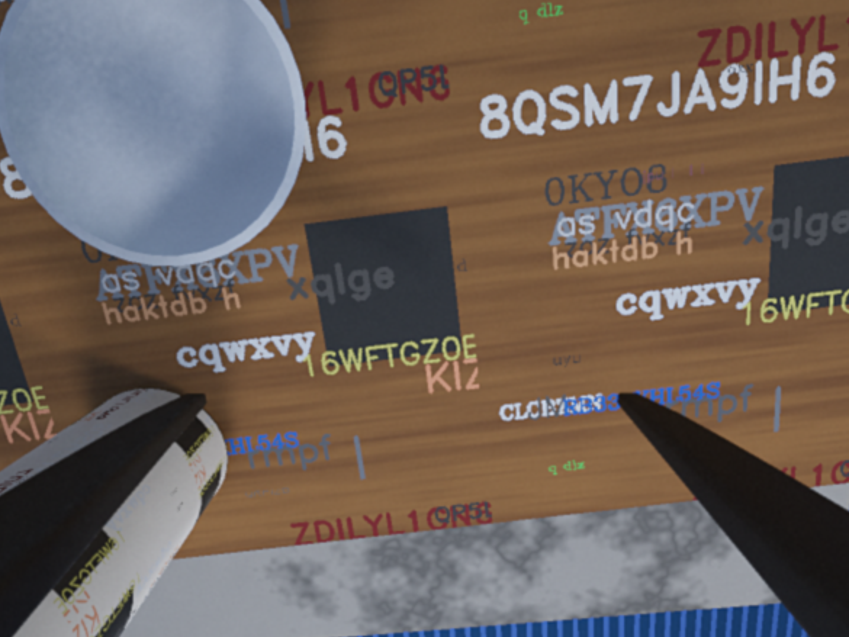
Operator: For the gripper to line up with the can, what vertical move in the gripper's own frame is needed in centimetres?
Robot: Just 3.2 cm down.
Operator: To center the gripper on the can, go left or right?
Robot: That's left.
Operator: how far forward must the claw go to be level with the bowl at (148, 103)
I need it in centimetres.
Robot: 4.9 cm or so.
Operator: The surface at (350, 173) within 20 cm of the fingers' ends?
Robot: yes
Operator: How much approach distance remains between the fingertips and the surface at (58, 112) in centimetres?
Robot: Something like 3.9 cm.
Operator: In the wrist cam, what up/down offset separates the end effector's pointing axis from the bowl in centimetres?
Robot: It's 7.9 cm up.
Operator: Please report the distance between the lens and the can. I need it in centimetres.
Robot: 11.5 cm, roughly.
